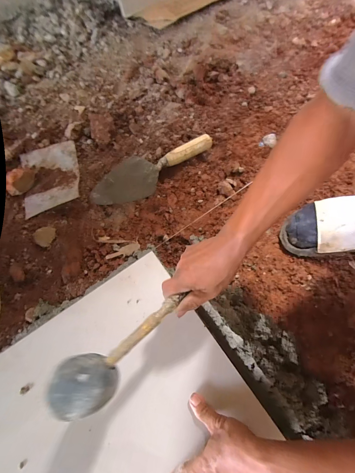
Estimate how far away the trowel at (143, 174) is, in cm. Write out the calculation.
Edge pixels: (97, 183), (210, 147)
Real span ≈ 26.8 cm
Apparent span = √((210 − 97)² + (183 − 147)²) = 119 px
Focal length ≈ 230 px
Distance from the camera = focal length × real span ÷ apparent span = 230 × 26.8 ÷ 119 = 51.8 cm
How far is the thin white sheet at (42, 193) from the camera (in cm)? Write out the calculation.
Edge pixels: (72, 141), (25, 219)
Real span ≈ 21.8 cm
Apparent span = √((72 − 25)² + (219 − 141)²) = 91 px
Distance from the camera = focal length × real span ÷ apparent span = 230 × 21.8 ÷ 91 = 55.1 cm
